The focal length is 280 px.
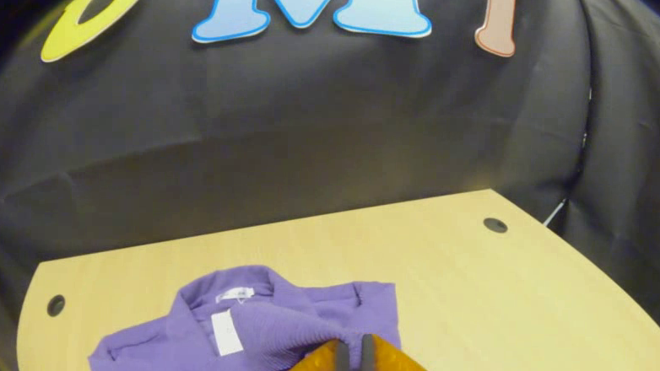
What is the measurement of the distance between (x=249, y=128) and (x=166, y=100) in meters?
0.162

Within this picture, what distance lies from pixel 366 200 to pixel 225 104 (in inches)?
14.01

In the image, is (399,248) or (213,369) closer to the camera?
(213,369)

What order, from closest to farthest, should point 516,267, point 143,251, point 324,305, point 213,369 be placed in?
point 213,369 < point 324,305 < point 516,267 < point 143,251

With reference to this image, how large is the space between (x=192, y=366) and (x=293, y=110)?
43.5 cm

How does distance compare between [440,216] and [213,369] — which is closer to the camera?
[213,369]

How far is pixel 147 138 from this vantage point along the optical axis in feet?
1.265

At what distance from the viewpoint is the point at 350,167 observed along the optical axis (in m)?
0.519

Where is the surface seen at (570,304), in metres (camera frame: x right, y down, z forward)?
(0.380, 0.198, 0.257)

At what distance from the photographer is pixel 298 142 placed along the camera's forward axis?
0.463m

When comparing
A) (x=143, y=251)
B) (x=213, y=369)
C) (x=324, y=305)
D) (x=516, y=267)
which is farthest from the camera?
(x=143, y=251)

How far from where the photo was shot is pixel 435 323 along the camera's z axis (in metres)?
0.279

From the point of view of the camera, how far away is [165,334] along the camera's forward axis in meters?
0.247

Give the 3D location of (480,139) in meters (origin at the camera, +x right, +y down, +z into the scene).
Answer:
(0.348, -0.136, 0.559)

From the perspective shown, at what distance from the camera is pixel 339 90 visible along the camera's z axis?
42.9cm

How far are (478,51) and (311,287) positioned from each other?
593 millimetres

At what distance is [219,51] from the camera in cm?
35.6

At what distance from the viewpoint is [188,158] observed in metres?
0.421

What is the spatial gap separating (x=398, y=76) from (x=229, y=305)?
0.494 meters

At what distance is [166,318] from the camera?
0.865 feet

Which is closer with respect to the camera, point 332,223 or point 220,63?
point 220,63

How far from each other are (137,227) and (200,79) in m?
0.342

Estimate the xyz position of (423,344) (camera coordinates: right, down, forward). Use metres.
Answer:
(0.108, 0.210, 0.250)
